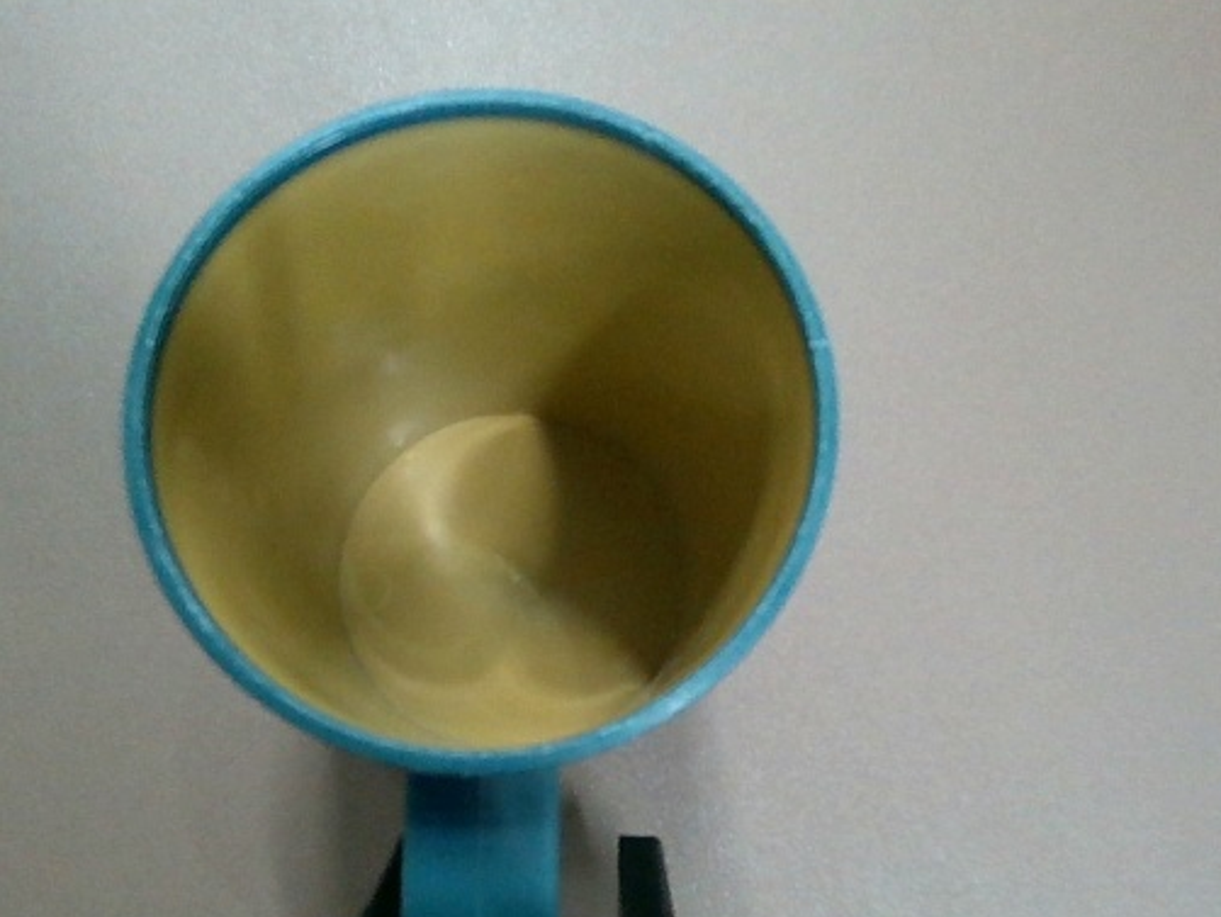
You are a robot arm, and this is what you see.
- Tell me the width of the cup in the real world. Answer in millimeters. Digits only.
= 76
